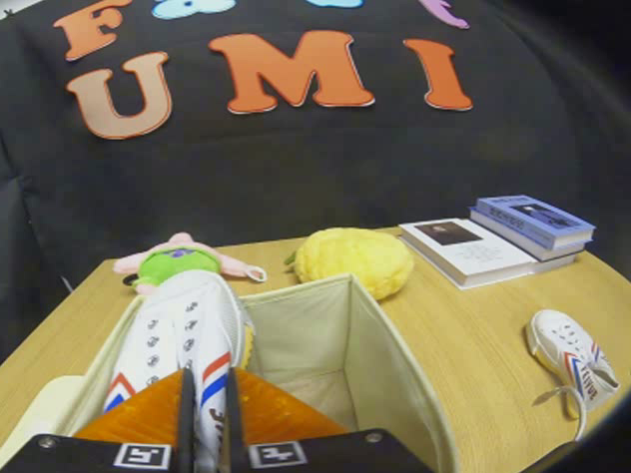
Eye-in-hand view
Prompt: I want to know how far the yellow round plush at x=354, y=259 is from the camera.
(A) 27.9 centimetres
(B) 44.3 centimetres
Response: B

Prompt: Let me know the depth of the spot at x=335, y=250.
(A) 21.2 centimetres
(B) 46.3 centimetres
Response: B

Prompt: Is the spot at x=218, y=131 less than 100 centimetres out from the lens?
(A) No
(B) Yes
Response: B

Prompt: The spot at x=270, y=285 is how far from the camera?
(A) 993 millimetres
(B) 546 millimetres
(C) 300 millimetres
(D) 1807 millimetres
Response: B

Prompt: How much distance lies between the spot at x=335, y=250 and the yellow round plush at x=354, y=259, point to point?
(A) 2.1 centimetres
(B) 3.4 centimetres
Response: B

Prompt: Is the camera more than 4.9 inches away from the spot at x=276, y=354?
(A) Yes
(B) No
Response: A

